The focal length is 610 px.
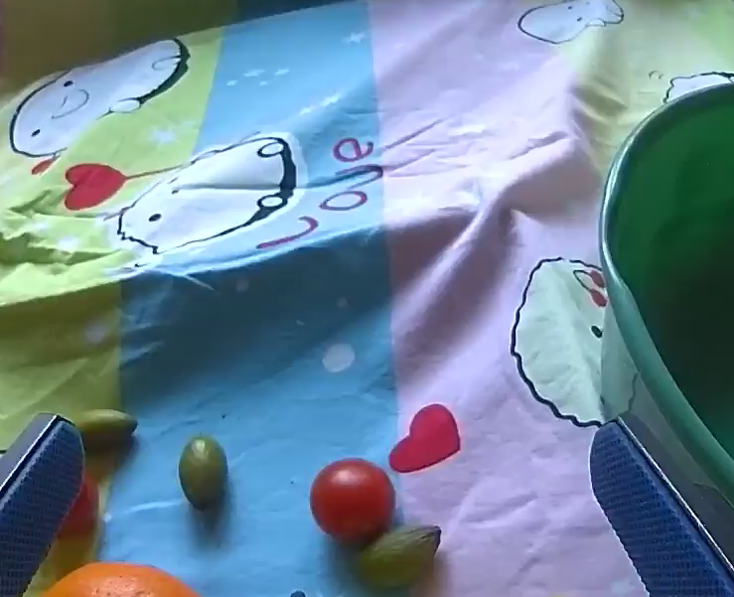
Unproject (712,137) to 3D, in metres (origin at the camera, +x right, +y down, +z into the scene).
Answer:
(0.133, -0.058, 0.201)

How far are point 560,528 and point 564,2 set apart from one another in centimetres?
38.3

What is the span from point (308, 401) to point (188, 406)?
51 mm

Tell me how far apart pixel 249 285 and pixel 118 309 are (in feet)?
0.202

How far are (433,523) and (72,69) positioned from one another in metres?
0.487

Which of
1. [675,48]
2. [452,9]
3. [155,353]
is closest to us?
[155,353]

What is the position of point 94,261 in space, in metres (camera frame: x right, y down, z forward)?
(-0.136, -0.017, 0.286)

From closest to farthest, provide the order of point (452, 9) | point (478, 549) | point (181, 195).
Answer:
point (478, 549) < point (181, 195) < point (452, 9)

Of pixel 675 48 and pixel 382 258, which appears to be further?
pixel 675 48

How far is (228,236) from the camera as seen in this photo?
0.275 m

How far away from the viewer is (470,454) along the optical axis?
198 millimetres

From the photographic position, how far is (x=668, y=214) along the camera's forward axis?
0.217 m

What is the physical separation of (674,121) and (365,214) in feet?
0.448

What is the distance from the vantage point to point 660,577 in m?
0.081

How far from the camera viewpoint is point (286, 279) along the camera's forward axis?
24.9cm

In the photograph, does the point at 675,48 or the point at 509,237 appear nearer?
the point at 509,237

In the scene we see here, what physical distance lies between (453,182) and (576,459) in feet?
0.454

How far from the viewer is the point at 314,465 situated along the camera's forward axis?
21.8cm

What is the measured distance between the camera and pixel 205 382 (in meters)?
0.245

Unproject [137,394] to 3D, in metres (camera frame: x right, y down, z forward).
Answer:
(-0.096, 0.042, 0.245)

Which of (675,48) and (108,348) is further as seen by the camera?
(675,48)

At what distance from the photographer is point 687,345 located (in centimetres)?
21.0

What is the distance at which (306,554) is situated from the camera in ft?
0.640
